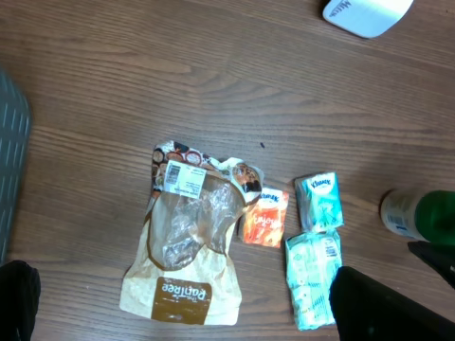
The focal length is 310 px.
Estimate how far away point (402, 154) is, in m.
0.442
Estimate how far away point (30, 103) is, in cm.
39.5
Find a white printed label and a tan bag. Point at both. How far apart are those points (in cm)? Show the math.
White printed label: pixel (184, 180), depth ≈ 37.6 cm
Tan bag: pixel (179, 284), depth ≈ 37.5 cm
Gap in the image plane ≈ 12.7 cm
Depth gap = 37.6 - 37.5 = 0.1 cm
Straight-line distance = √(gap in the image plane² + depth gap²) = √(12.7² + 0.1²) = 12.7 cm
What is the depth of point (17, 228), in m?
0.392
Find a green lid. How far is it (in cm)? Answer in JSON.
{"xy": [447, 213], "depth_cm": 34.9}
